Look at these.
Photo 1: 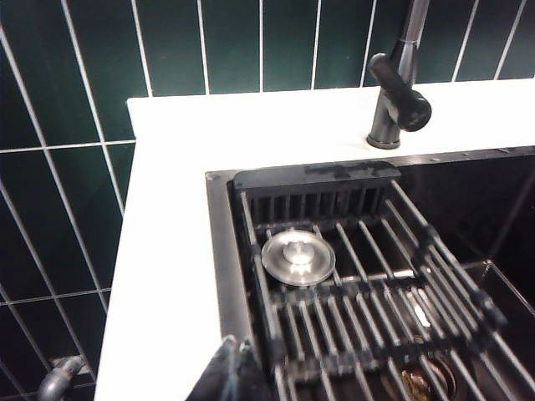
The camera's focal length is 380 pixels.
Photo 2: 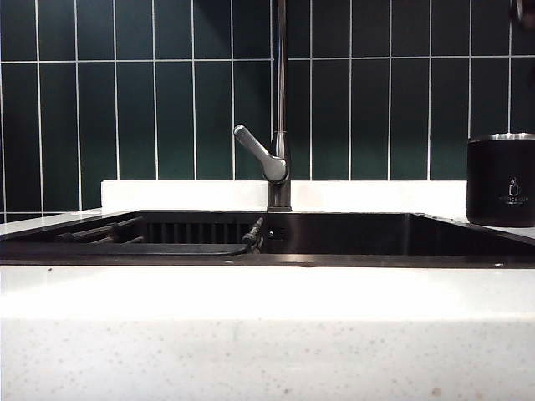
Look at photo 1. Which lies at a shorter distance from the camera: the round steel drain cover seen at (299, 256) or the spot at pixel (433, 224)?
The closer one is the round steel drain cover seen at (299, 256).
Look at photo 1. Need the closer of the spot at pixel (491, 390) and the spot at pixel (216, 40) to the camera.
It's the spot at pixel (491, 390).
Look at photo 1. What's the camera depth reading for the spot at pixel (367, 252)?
Looks like 0.477 metres.
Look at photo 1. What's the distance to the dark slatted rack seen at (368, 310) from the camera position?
Roughly 0.399 metres from the viewpoint.
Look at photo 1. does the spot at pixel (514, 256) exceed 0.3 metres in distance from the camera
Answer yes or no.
Yes.
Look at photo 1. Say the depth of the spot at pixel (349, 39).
0.531 metres, roughly.
